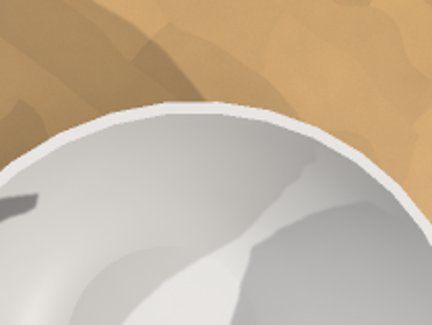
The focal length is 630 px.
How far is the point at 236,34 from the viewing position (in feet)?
0.715

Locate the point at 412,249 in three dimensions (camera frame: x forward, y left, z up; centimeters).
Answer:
(19.0, -5.5, -2.4)

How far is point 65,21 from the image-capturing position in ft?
0.665

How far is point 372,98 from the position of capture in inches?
9.16

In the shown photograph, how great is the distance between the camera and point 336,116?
0.230 m

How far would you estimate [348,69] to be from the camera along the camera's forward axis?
22.9cm

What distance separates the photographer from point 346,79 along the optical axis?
229mm

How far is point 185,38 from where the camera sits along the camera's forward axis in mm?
214

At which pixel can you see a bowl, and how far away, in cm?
(158, 317), 21.5 cm

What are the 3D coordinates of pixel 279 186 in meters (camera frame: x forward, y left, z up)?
(0.201, -0.019, -0.007)

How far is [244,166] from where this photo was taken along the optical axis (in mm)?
196
